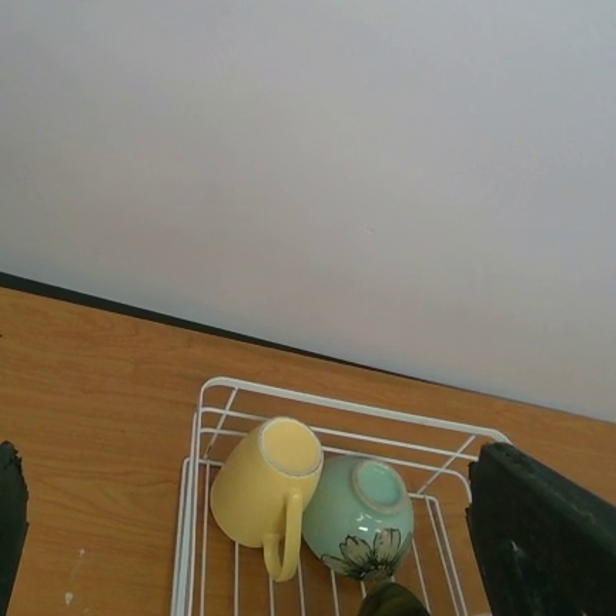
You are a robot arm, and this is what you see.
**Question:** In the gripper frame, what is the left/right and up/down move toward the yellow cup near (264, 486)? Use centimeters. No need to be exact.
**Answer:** Move the gripper 2 centimeters right and 27 centimeters down.

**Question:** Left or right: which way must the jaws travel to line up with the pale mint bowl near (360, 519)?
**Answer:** From what I can see, right.

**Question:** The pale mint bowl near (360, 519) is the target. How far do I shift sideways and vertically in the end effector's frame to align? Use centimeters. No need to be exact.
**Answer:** Go 10 centimeters right and 33 centimeters down.

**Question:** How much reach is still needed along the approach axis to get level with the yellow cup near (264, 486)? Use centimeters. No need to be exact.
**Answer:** 26 centimeters ahead.

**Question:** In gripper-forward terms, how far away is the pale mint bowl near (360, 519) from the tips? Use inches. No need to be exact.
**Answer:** 11 inches forward.

